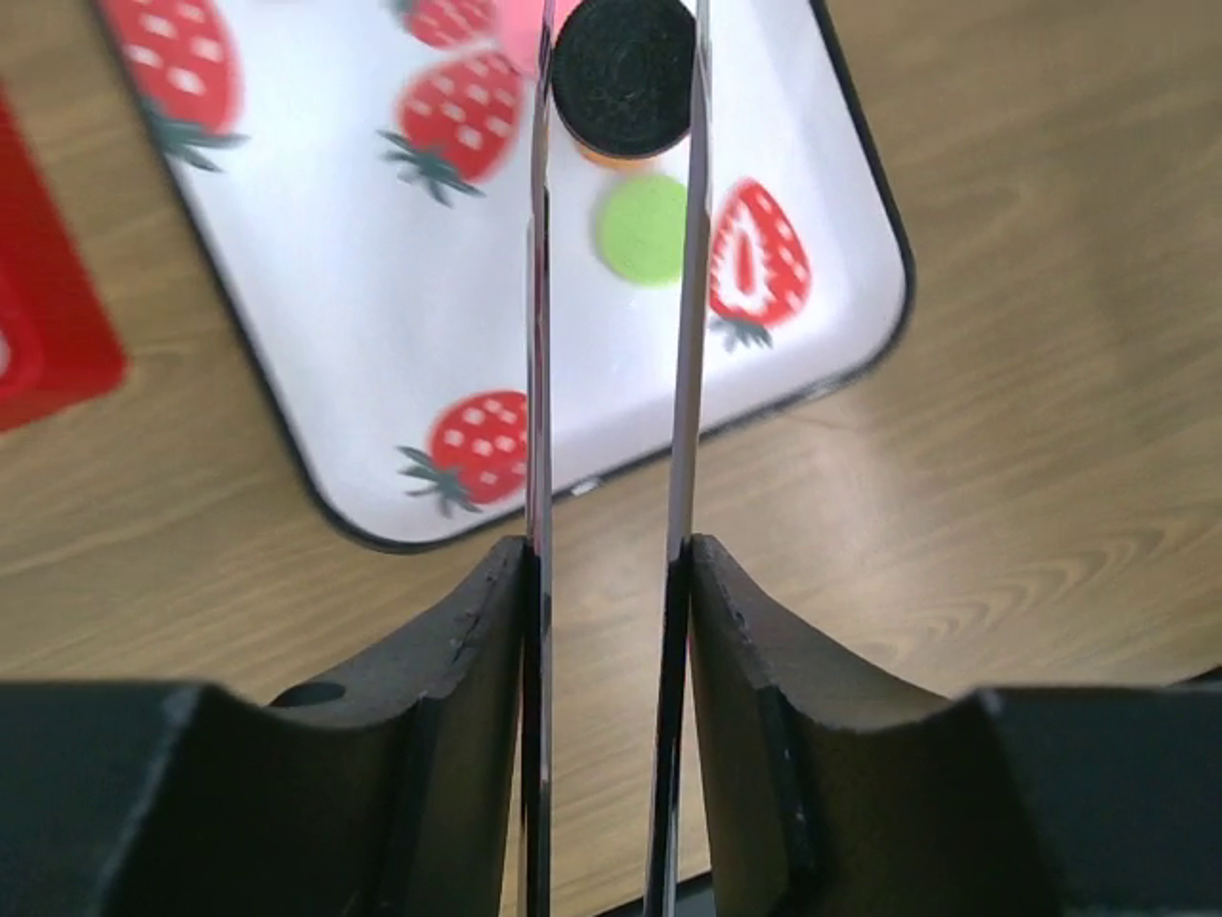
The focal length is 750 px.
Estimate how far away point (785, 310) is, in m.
0.32
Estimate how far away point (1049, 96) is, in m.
0.32
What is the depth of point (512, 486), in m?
0.31
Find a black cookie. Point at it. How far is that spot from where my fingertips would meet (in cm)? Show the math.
Where the fingertips would meet: pixel (608, 553), depth ≈ 14.9 cm
Black cookie: pixel (623, 73), depth ≈ 15.4 cm
Ahead = object depth − fingertip depth = 15.4 − 14.9 = 0.5 cm
Right of the fingertips ≈ 0.3 cm
Down from the fingertips ≈ -9.9 cm
Distance = √(ahead² + right² + down²) = √(0.5² + 0.3² + (-9.9)²) = 9.9 cm
